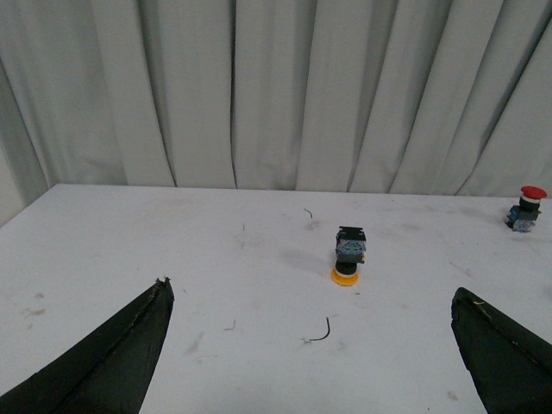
From the camera's viewpoint, is point (110, 352) closer in than the yellow button at (348, 255)? Yes or no? -> yes
Tell me: point (282, 378) or point (527, 85), which is nearer the camera? -> point (282, 378)
between point (259, 343) and point (442, 153) which is further from camera -> point (442, 153)
Who's closer to the camera, point (325, 313) or point (220, 197)? -> point (325, 313)
In the actual world, the yellow button at (348, 255) is how far from point (325, 313) (millimetres)? No need to be exact. -> 78
